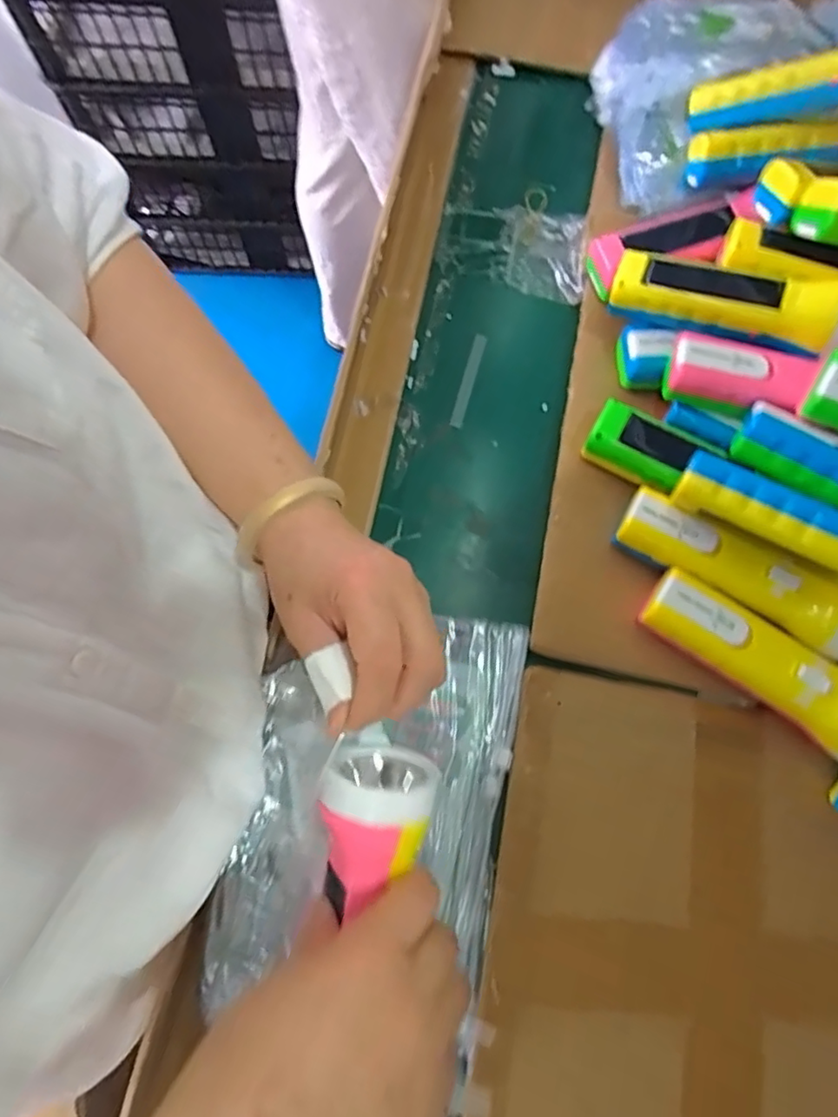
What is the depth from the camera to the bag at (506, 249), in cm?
50.9
